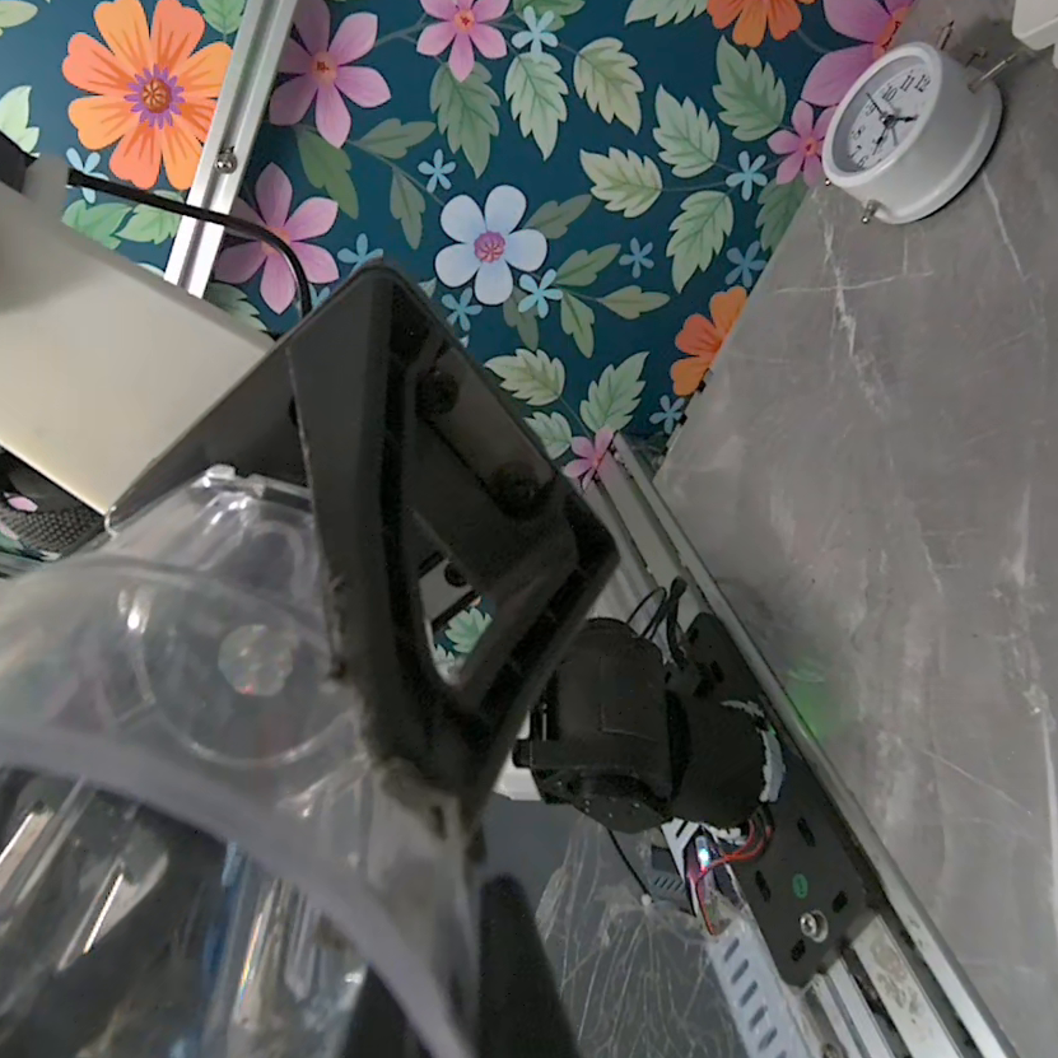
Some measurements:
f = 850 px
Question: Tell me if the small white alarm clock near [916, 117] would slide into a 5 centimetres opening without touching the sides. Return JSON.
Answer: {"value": false}

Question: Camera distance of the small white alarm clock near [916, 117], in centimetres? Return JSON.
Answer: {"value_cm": 47.2}

